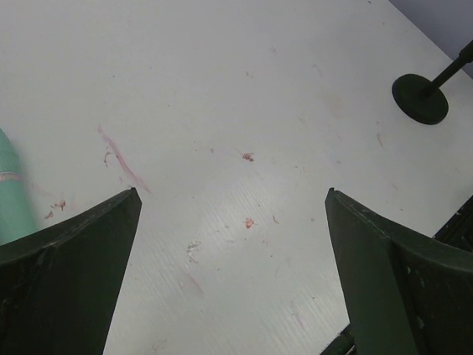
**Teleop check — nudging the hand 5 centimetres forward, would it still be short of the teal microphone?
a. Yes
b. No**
a. Yes

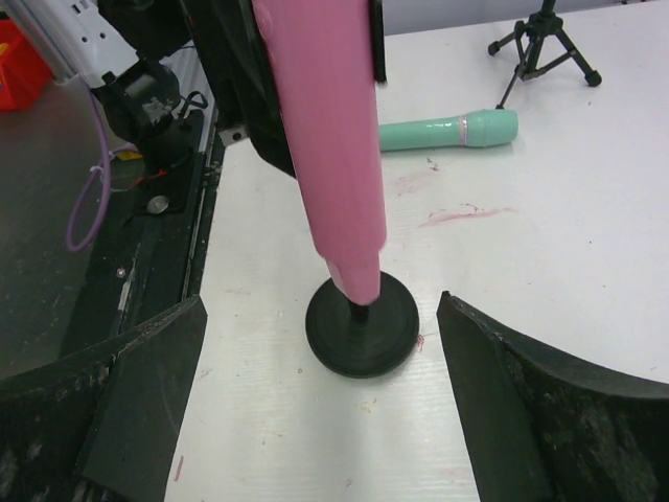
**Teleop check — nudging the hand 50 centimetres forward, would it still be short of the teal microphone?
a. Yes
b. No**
b. No

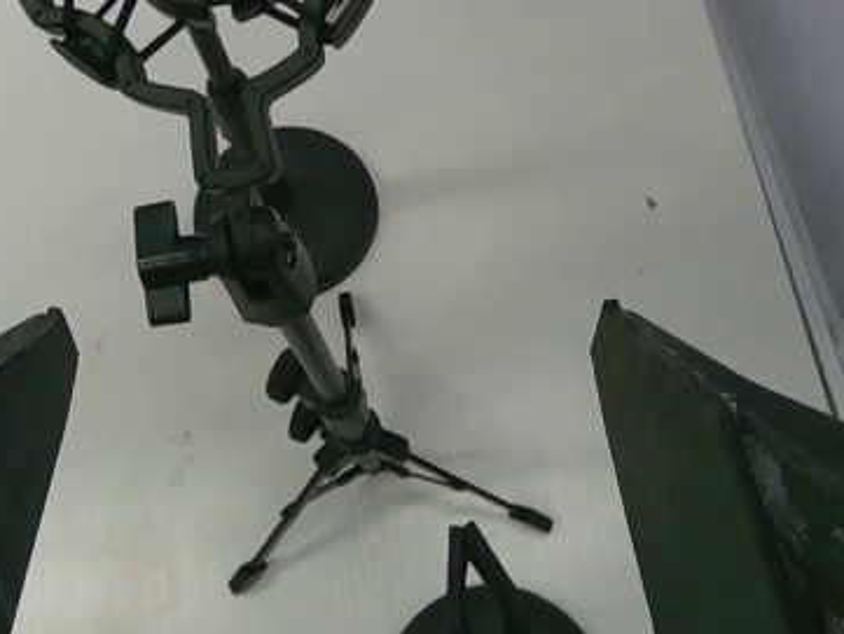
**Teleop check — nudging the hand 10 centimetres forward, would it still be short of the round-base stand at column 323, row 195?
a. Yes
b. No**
a. Yes

